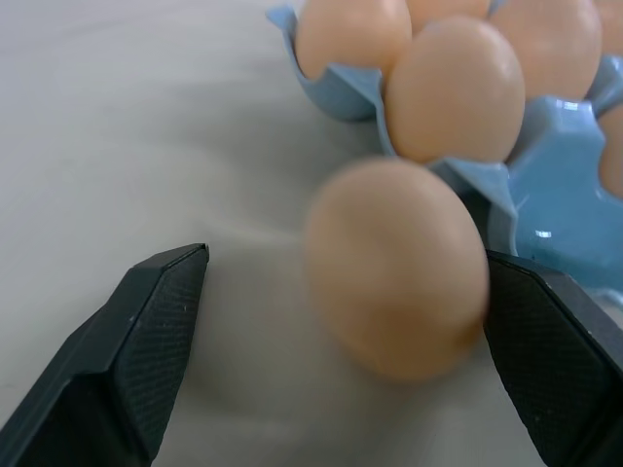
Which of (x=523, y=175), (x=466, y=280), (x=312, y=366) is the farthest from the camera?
(x=523, y=175)

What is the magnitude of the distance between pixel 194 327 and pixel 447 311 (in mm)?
59

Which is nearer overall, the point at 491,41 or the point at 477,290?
the point at 477,290

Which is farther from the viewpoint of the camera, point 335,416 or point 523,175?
point 523,175

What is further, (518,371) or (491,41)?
(491,41)

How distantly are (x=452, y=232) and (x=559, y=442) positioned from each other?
4.0 cm

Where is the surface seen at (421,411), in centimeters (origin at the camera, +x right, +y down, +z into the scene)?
(2.7, 4.2, 9.0)

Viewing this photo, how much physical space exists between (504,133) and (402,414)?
80 millimetres

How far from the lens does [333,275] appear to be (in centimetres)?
7.8

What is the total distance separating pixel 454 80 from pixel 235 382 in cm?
9.6

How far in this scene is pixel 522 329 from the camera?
0.075m

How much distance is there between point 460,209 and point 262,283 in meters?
0.055

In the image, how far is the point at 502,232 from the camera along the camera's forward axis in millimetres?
104

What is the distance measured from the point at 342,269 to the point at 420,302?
16mm

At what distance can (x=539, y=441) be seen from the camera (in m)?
0.069

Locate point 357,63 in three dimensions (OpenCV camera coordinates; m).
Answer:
(0.016, -0.053, 0.118)

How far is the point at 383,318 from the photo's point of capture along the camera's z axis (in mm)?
75

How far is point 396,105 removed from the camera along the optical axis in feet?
0.365

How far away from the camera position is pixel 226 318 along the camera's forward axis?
0.326ft

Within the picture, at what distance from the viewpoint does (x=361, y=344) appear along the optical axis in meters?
0.078

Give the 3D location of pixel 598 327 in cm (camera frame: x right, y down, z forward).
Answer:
(4.7, 1.5, 6.1)

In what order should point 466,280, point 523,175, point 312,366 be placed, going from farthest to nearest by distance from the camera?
1. point 523,175
2. point 312,366
3. point 466,280

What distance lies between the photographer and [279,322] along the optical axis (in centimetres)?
10.0
